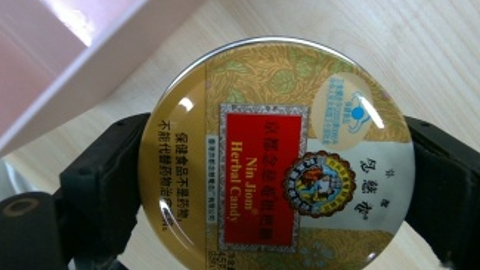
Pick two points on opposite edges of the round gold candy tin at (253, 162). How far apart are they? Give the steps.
True size ≈ 6.1 cm
Edge pixels: (141, 162), (412, 162)
Size in pixels = 412 − 141 = 271 px
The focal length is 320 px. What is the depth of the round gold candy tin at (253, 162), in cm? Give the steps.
Depth = focal length × true size / size in pixels = 320 × 6.1 / 271 = 7.2 cm
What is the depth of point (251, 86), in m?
0.068
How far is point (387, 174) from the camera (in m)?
0.071
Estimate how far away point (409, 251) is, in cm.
27.2
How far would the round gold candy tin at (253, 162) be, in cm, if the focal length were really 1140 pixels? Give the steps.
Depth = focal length × true size / size in pixels = 1140 × 6.1 / 271 = 25.7 cm
